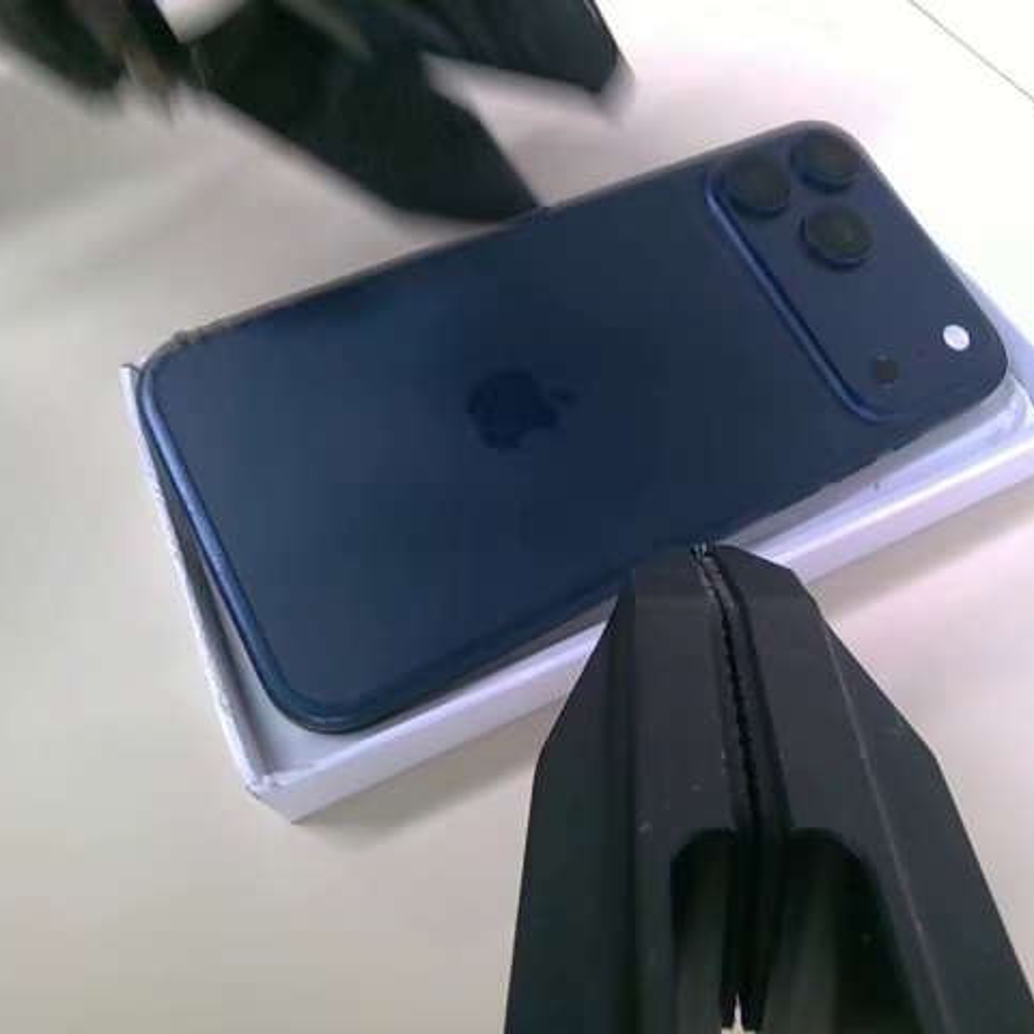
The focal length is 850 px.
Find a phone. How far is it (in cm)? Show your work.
Pixel: (714, 291)
Edges: (204, 562), (926, 233)
Size in pixels = √((926 − 204)² + (562 − 233)²) = 793 px
Physical size ≈ 16.1 cm
Distance = focal length × physical size / size in pixels = 850 × 16.1 / 793 = 17.3 cm
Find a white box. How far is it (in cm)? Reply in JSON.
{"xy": [298, 770], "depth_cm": 13.6}
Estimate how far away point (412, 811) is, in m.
0.147
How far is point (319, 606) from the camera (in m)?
0.138
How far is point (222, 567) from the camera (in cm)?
13.8
